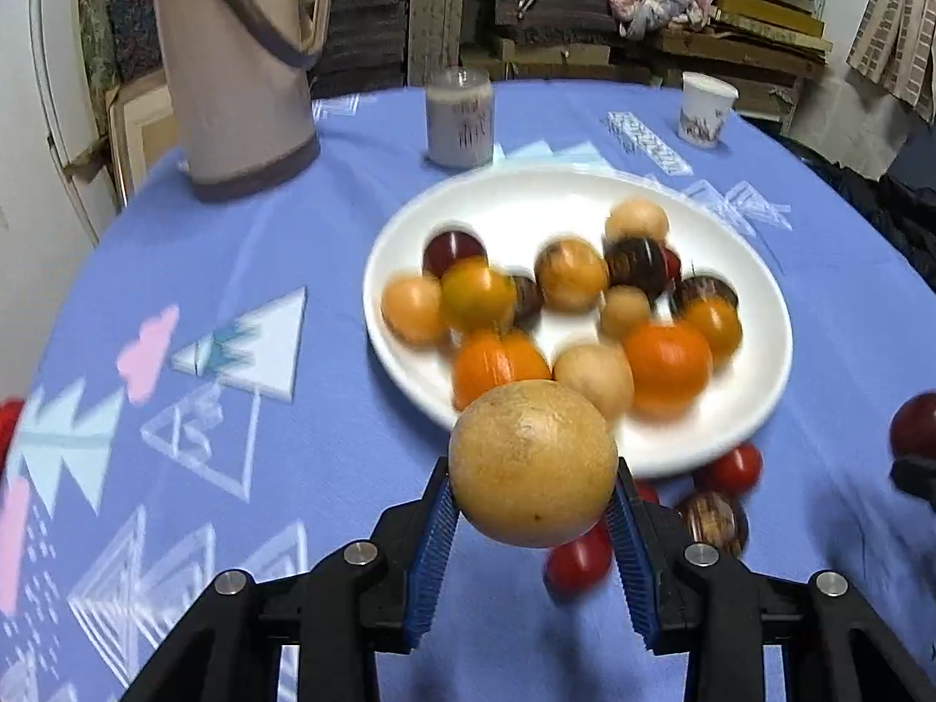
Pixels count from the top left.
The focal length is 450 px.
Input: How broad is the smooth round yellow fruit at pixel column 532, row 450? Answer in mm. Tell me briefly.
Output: About 39 mm across.
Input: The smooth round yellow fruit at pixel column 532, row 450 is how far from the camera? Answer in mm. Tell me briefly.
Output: Approximately 92 mm.
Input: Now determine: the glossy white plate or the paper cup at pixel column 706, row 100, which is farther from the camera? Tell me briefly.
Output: The paper cup.
